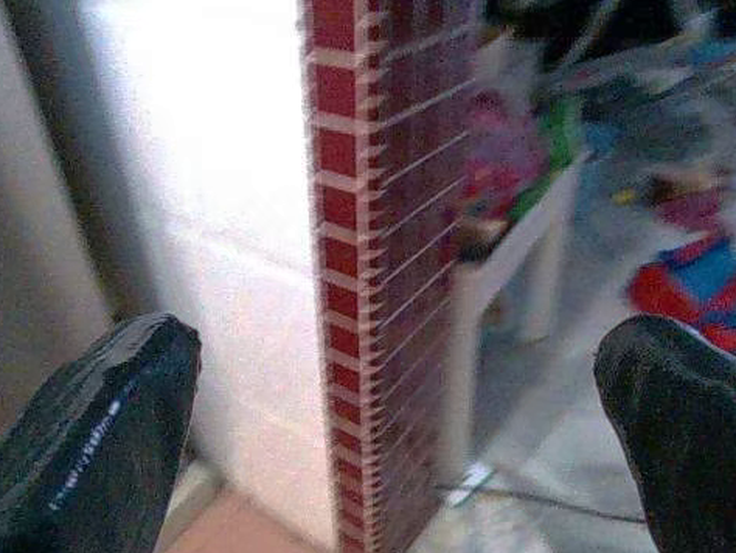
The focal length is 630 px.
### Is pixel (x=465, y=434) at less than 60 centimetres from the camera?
No

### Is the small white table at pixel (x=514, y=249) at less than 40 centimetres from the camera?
No

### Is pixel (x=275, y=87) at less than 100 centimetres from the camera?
Yes

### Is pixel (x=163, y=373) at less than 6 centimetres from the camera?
No

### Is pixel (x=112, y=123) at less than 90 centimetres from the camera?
Yes

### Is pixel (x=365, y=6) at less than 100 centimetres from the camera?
Yes

